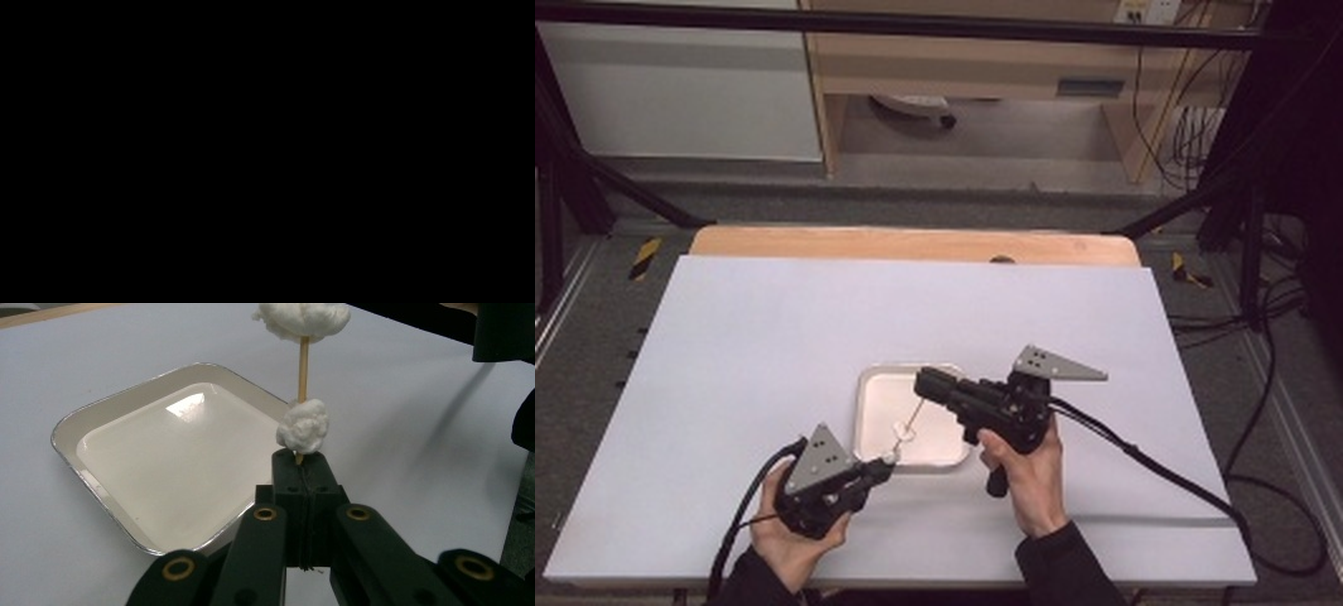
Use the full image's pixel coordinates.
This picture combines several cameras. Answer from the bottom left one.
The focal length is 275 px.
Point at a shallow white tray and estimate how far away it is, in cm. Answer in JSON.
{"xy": [95, 417], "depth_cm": 21.1}
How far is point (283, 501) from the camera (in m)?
0.081
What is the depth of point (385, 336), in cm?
38.8
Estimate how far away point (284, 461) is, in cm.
10.3
